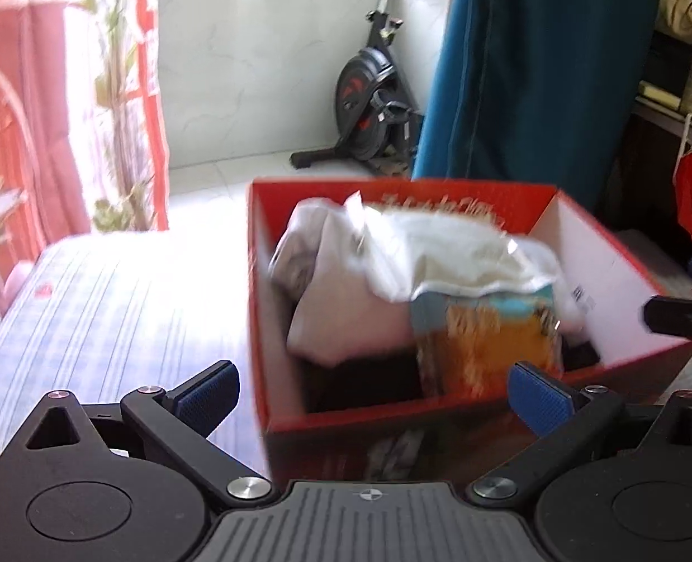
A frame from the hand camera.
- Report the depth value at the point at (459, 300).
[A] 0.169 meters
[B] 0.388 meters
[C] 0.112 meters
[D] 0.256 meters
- D
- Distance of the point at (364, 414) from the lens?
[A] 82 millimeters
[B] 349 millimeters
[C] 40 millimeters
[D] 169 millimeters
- D
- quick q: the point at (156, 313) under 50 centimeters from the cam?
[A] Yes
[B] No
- A
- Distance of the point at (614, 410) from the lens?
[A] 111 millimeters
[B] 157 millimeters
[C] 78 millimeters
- C
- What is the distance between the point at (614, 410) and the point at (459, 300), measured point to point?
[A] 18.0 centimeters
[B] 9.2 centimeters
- A
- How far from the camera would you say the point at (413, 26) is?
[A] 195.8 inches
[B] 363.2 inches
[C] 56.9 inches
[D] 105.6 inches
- C
